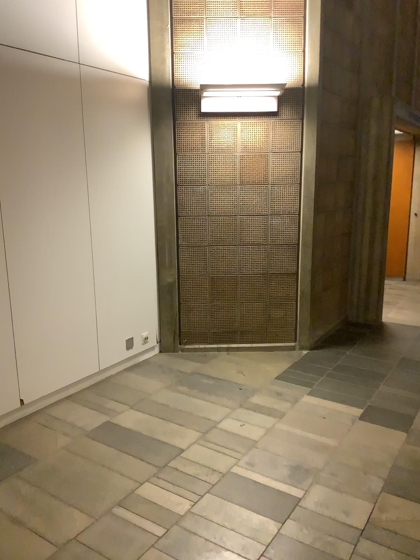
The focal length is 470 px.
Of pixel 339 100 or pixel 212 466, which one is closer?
pixel 212 466

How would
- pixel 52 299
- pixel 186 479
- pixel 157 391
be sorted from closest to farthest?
pixel 186 479
pixel 52 299
pixel 157 391

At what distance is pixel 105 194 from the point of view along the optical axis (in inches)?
132

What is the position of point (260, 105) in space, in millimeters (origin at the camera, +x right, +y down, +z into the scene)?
(387, -1276, 3521)

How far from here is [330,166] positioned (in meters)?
4.22

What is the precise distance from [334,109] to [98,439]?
11.1 feet

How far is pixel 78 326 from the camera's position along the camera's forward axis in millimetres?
3291

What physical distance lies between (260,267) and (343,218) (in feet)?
4.26

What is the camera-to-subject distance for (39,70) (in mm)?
2811

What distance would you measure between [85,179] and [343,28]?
106 inches

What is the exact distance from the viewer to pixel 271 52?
363 cm

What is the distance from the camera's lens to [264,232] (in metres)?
3.92

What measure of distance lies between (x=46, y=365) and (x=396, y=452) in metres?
2.20

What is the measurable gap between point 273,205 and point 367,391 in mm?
1628

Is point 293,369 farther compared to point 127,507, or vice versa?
point 293,369

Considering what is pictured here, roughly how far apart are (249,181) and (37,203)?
5.66 feet

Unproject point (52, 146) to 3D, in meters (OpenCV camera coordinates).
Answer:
(-0.99, -0.80, 2.94)

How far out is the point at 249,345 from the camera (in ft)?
13.5

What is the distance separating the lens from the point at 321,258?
13.9 feet

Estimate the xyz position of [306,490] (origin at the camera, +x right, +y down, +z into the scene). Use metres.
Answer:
(0.47, 1.04, 2.25)

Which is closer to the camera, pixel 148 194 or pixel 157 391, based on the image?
pixel 157 391

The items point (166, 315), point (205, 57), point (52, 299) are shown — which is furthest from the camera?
point (166, 315)

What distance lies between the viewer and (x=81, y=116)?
3.11m
